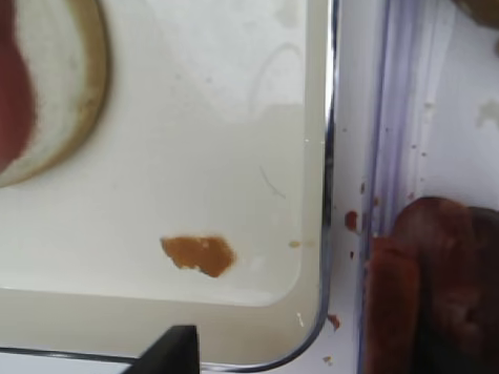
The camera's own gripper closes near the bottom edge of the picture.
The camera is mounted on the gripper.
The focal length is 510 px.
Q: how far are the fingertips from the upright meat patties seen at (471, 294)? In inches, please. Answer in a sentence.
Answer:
From the end effector fingertips to the upright meat patties seen at (471, 294) it is 1.6 inches.
